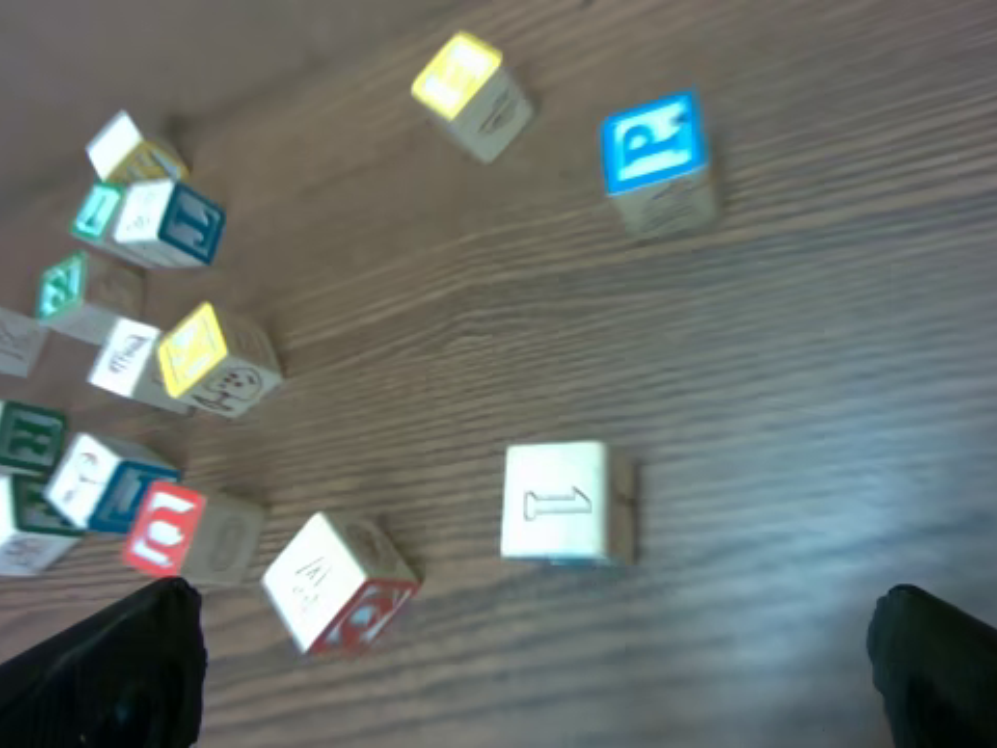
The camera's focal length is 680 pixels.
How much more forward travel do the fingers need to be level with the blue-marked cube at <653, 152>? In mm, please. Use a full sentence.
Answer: Looking down the gripper's axis, the fingertips are behind the blue-marked cube at <653, 152> by 141 mm.
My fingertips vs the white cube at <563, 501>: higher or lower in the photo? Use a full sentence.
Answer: The fingertips are lower in the photo.
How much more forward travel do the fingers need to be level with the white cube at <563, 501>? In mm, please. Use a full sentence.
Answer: Looking down the gripper's axis, the fingertips are behind the white cube at <563, 501> by 77 mm.
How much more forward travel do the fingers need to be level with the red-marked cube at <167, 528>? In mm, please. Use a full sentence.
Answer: Looking down the gripper's axis, the fingertips are behind the red-marked cube at <167, 528> by 117 mm.
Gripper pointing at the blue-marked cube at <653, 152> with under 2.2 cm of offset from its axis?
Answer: no
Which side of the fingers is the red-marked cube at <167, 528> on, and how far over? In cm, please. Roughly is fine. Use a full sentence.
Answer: Laterally, the red-marked cube at <167, 528> lies away from the gripper tips by 14 cm to the left.
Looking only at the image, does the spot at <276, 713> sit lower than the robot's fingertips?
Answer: Yes.
